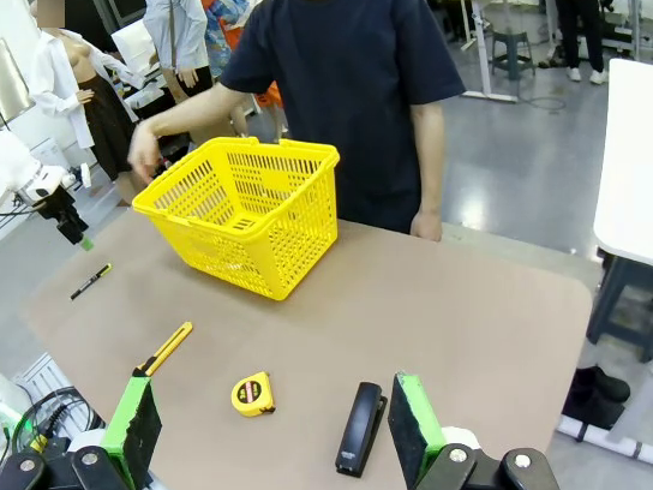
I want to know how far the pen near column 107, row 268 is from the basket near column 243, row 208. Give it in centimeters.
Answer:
Close to 37.5 centimeters.
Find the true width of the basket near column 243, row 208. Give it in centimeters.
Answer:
My estimate is 37.3 centimeters.
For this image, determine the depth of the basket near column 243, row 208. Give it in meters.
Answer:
The camera is 0.996 meters from the basket near column 243, row 208.
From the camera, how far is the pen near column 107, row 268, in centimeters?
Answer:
Maybe 104.0 centimeters.
